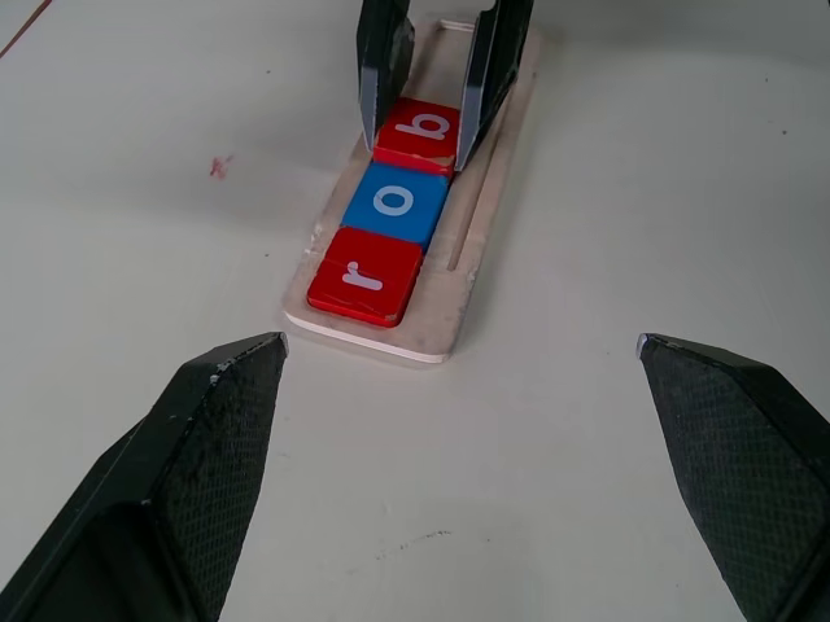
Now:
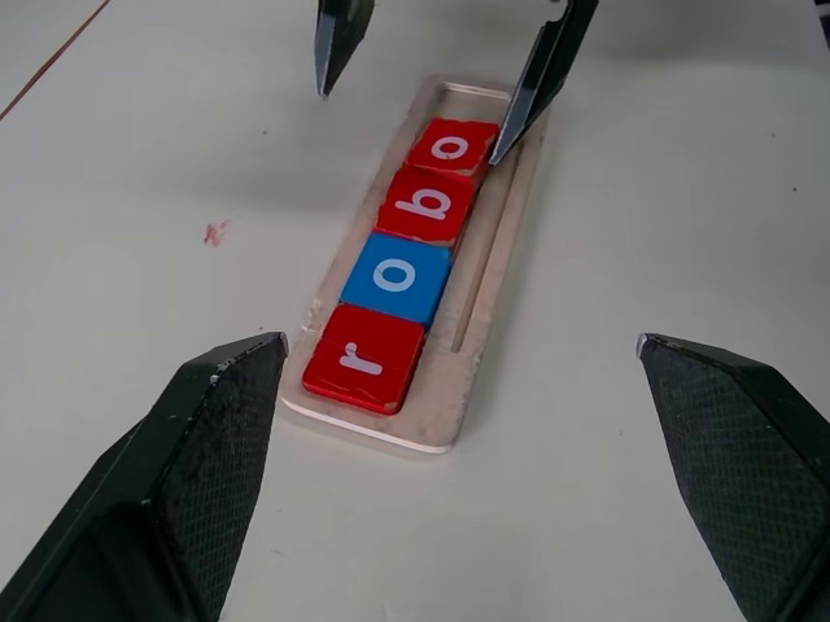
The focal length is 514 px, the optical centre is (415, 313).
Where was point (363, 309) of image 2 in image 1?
[364, 231]
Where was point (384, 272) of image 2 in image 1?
[383, 198]
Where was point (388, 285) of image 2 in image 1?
[387, 210]
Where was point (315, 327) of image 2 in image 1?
[318, 249]
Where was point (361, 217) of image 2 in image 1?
[360, 148]
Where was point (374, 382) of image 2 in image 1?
[374, 297]
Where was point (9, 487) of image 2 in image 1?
[38, 397]
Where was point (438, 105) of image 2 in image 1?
[435, 43]
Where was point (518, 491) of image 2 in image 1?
[510, 395]
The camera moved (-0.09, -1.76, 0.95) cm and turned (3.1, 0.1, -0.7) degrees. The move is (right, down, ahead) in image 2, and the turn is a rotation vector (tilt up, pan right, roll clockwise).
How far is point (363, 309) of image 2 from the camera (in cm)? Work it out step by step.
In image 1: (364, 231)
Lens distortion: small
With the camera's turn undone = (364, 231) rotated by (-3.1, -0.1, 0.7) degrees = (364, 259)
Parallax in y = 259 - 309 = -50 px
Pixels from centre = 259 - 313 = -54 px
Depth = (focal length * move down - pixels from centre * move ahead) / parallax = (514 * (-1.76) - (-54) * 0.95) / (-50) = (-904.64 - (-51.3)) / (-50) = -853.34 / (-50) = 17.1 cm
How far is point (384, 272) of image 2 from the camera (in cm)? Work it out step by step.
In image 1: (383, 198)
Lens distortion: small
With the camera's turn undone = (383, 198) rotated by (-3.1, -0.1, 0.7) degrees = (384, 226)
Parallax in y = 226 - 272 = -46 px
Pixels from centre = 226 - 313 = -87 px
Depth = (focal length * move down - pixels from centre * move ahead) / parallax = (514 * (-1.76) - (-87) * 0.95) / (-46) = (-904.64 - (-82.65)) / (-46) = -821.99 / (-46) = 17.9 cm
